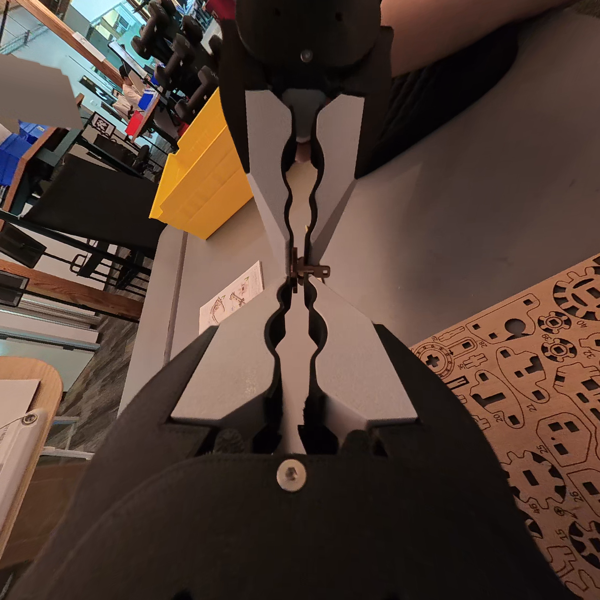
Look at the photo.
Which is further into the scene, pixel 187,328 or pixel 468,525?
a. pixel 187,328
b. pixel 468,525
a.
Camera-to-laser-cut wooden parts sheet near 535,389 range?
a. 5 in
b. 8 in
a.
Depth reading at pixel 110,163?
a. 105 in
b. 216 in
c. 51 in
a.
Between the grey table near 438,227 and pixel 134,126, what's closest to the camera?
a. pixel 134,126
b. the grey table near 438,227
b.
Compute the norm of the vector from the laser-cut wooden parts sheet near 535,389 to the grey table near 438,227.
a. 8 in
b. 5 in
b.
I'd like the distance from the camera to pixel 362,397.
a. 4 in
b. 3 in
b.
